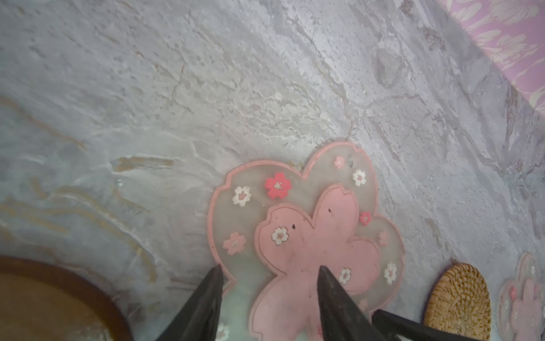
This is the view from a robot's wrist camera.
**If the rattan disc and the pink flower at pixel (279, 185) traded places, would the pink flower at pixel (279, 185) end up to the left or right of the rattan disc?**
right

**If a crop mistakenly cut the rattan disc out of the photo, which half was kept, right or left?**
left

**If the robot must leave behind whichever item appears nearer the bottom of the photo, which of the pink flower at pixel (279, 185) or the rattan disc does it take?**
the pink flower

